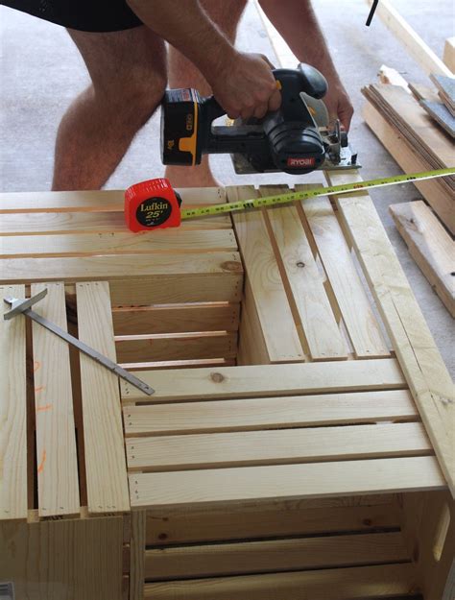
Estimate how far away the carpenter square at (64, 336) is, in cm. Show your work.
Opposite edges: (6, 311), (154, 390)
Actual size ≈ 37.7 cm
Size in the image = √((154 - 6)² + (390 - 311)²) = 168 px
Focal length ≈ 890 px
Distance = focal length · actual size / size in the image = 890 · 37.7 / 168 = 199.7 cm
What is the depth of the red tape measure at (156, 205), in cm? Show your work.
Opposite edges: (124, 205), (181, 205)
Actual size ≈ 15.1 cm
Size in the image = 181 - 124 = 57 px
Distance = focal length · actual size / size in the image = 890 · 15.1 / 57 = 235.8 cm
